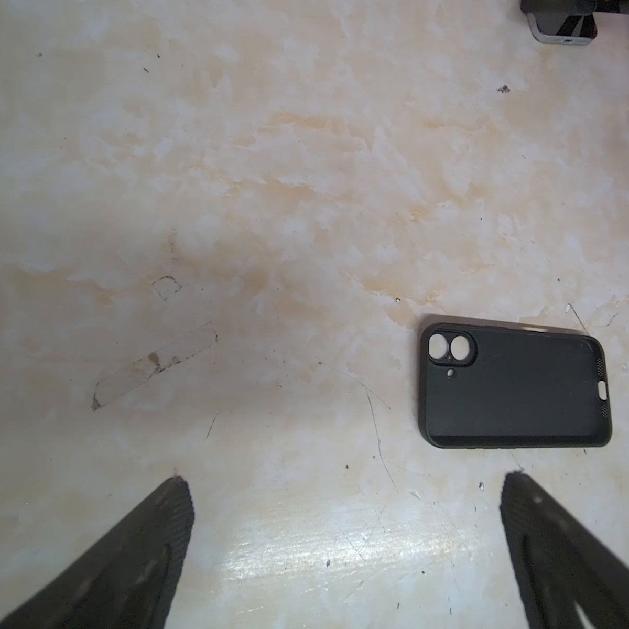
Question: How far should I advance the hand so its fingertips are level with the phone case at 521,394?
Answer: Approximately 0.130m

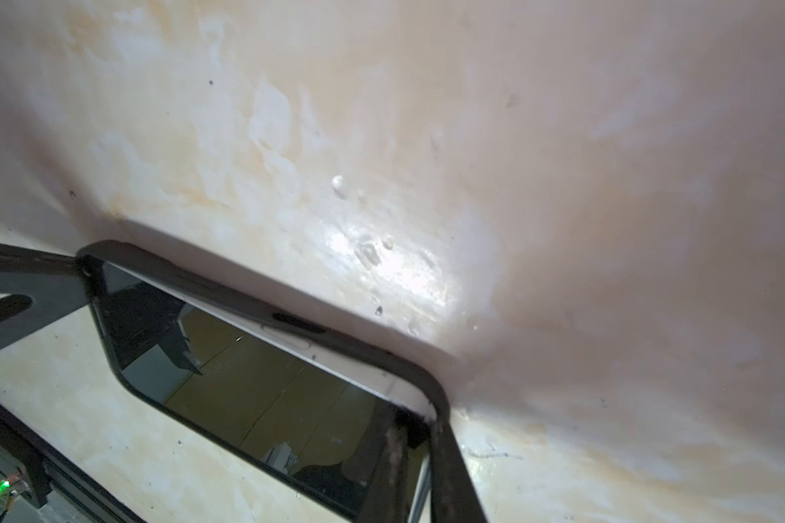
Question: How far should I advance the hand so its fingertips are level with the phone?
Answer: Approximately 0.017m

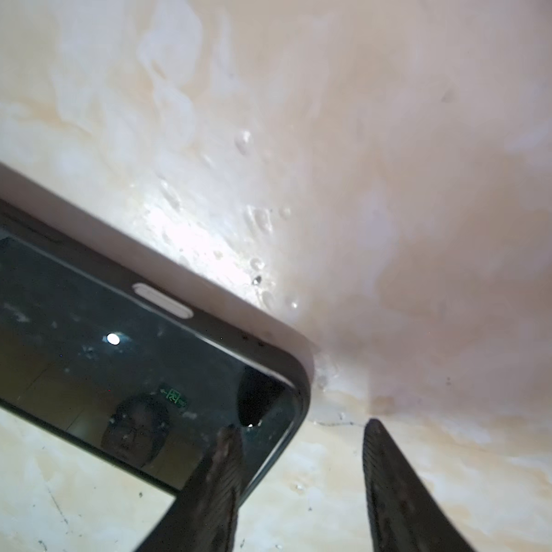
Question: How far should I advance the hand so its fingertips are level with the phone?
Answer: Approximately 0.024m

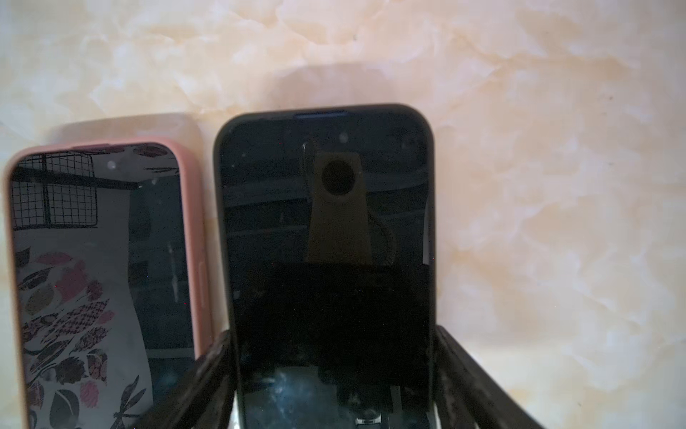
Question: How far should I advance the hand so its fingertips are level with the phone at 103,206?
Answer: Approximately 0.023m

